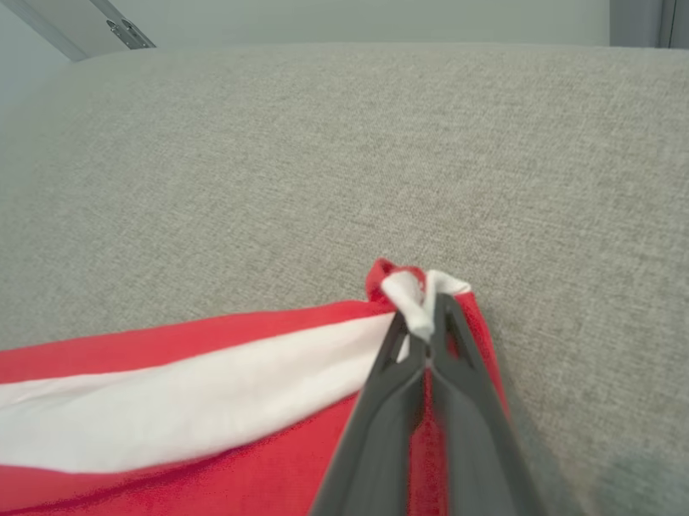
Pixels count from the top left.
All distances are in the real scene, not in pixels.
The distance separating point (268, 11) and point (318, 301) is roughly 0.662 m.
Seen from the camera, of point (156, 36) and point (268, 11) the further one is point (156, 36).
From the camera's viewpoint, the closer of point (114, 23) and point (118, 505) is point (118, 505).
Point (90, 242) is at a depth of 0.218 m.
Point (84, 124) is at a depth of 0.300 m.
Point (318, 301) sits 0.136 m from the camera.
